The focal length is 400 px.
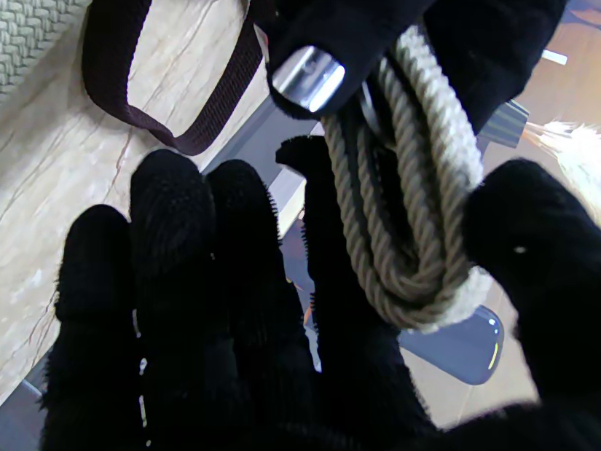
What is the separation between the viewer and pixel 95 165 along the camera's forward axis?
0.298 metres

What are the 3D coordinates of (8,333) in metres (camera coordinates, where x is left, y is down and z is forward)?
(0.240, 0.089, 0.310)

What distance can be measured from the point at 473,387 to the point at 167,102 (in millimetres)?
393

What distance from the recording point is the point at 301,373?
0.091m

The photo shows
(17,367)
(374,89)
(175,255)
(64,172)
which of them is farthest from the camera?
(17,367)

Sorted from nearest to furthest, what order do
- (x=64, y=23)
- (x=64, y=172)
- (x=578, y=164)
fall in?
1. (x=64, y=23)
2. (x=64, y=172)
3. (x=578, y=164)

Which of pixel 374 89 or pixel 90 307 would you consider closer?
pixel 90 307

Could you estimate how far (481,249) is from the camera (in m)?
0.080

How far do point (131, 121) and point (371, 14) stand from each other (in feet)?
0.691

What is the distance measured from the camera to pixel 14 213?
245 millimetres

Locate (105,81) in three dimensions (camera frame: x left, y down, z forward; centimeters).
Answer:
(11.7, -8.6, 23.0)

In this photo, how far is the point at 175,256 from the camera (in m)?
0.080

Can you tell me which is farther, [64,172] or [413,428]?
[64,172]

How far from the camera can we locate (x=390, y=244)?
10.3 centimetres

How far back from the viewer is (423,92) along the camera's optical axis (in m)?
0.099

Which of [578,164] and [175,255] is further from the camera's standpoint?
[578,164]

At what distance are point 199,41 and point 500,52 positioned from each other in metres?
0.289

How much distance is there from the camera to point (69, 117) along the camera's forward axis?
245 mm

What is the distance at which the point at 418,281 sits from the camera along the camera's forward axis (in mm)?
96

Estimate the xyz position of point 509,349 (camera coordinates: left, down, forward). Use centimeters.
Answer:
(-21.2, 12.6, 42.0)

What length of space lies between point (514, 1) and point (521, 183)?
5.9cm

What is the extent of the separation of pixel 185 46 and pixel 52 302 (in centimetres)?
25.6

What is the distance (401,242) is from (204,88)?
0.345 m
